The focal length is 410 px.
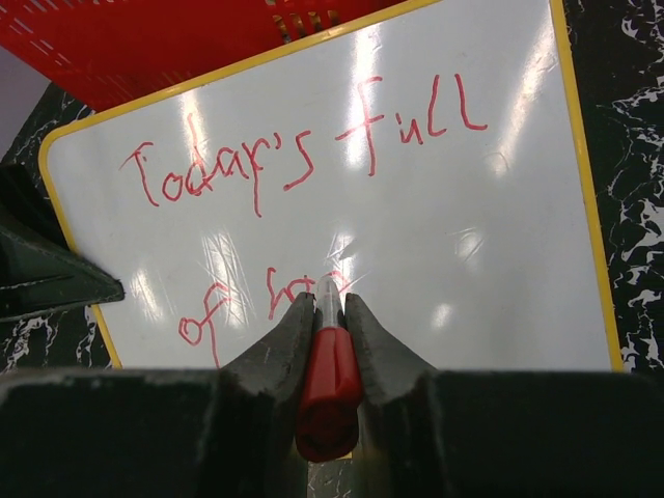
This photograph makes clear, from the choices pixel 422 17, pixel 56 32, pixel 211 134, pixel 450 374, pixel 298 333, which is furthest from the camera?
pixel 56 32

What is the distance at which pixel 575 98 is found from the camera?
0.230m

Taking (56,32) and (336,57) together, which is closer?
(336,57)

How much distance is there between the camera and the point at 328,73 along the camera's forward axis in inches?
9.76

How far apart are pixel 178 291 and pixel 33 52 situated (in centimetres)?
33.6

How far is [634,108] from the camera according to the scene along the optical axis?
1.204 feet

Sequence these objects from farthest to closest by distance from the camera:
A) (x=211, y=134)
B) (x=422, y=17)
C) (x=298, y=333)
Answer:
(x=211, y=134) → (x=422, y=17) → (x=298, y=333)

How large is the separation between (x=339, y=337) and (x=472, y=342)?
18.5 centimetres

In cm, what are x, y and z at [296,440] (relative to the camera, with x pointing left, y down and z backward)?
(0.8, 3.6, -7.7)

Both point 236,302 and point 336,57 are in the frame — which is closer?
point 336,57

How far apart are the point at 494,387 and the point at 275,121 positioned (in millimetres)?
252

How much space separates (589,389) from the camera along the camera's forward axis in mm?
33

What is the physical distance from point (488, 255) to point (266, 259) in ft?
0.478

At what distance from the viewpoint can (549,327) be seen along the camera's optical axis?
25.4 centimetres

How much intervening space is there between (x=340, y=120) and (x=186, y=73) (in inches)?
9.12

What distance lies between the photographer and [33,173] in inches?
23.44

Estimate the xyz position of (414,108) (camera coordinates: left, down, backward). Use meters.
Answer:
(-0.047, -0.088, -0.245)

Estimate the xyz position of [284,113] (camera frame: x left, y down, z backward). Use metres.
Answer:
(0.033, -0.089, -0.258)

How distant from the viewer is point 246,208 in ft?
0.905

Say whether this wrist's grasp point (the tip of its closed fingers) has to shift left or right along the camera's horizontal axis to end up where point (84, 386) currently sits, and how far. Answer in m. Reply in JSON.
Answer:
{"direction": "left", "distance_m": 0.019}

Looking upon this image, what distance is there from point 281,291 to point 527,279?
16.0 cm

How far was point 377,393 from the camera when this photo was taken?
0.209 feet

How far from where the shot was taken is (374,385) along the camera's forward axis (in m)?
0.071

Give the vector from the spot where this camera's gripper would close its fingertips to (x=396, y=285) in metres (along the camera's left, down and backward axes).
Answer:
(-0.041, 0.002, -0.117)

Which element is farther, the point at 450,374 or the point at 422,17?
the point at 422,17

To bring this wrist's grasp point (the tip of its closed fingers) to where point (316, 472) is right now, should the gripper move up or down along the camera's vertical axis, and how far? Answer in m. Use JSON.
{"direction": "down", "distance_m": 0.155}

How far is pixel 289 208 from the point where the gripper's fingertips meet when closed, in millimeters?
134
